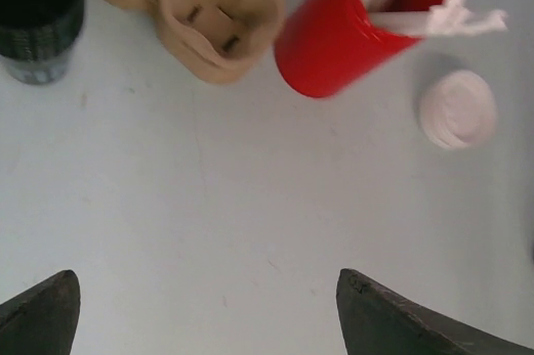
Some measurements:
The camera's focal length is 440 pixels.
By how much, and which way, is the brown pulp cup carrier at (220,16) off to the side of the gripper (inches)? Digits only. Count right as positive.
0.4
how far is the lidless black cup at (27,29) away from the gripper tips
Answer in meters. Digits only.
0.245
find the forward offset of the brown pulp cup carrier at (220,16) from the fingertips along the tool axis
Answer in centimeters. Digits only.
36.7
